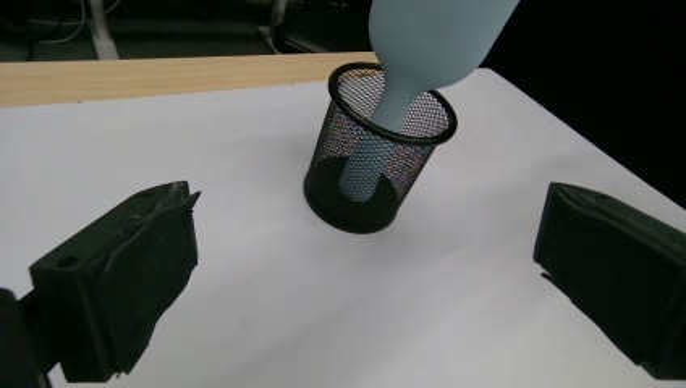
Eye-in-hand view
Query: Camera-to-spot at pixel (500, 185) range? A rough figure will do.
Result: 379 millimetres
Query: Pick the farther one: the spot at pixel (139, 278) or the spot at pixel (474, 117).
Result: The spot at pixel (474, 117)
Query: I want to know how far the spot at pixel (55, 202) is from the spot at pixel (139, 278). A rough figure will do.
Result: 214 millimetres
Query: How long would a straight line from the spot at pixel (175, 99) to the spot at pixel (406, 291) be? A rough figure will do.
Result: 266 millimetres
